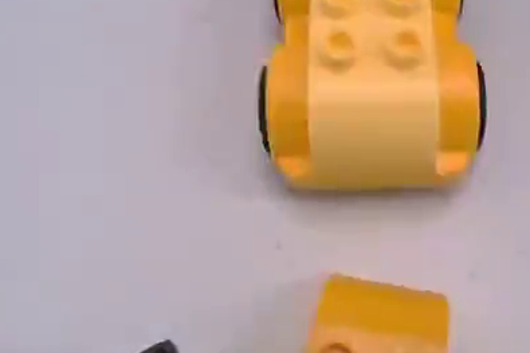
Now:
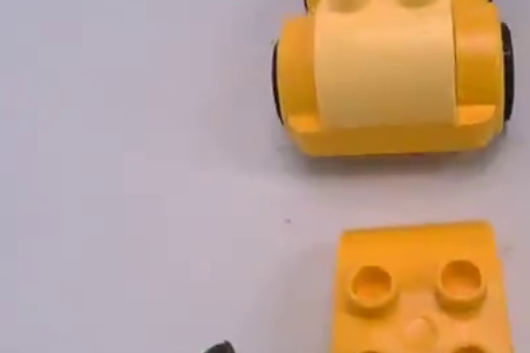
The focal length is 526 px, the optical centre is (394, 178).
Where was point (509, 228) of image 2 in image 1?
[473, 257]
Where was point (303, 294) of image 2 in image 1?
[299, 321]
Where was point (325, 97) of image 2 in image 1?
[317, 151]
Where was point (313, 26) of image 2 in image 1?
[305, 79]
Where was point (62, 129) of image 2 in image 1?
[25, 137]
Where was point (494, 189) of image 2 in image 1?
[460, 218]
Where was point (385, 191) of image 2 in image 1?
[365, 218]
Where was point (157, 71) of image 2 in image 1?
[119, 69]
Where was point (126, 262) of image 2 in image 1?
[127, 290]
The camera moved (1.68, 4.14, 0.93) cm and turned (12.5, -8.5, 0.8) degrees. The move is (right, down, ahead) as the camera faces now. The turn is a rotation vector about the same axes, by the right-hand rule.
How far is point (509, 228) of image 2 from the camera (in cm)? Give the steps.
In image 1: (473, 257)
Lens distortion: small
Without the rotation = (473, 257) rotated by (-12.5, 8.5, -0.8) degrees = (565, 384)
Disparity in y = 384 - 228 = 156 px
Pixels from centre = 384 - 178 = 206 px
Depth = (focal length × move down - pixels from centre × move ahead) / disparity = (526 × 4.14 - 206 × 0.93) / 156 = (2177.64 - 191.58) / 156 = 1986.06 / 156 = 12.7 cm
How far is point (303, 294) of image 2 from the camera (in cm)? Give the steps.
In image 1: (299, 321)
Lens distortion: small
Without the rotation = (299, 321) rotated by (-12.5, 8.5, -0.8) degrees = (376, 452)
Disparity in y = 452 - 294 = 158 px
Pixels from centre = 452 - 178 = 274 px
Depth = (focal length × move down - pixels from centre × move ahead) / disparity = (526 × 4.14 - 274 × 0.93) / 158 = (2177.64 - 254.82) / 158 = 1922.82 / 158 = 12.2 cm
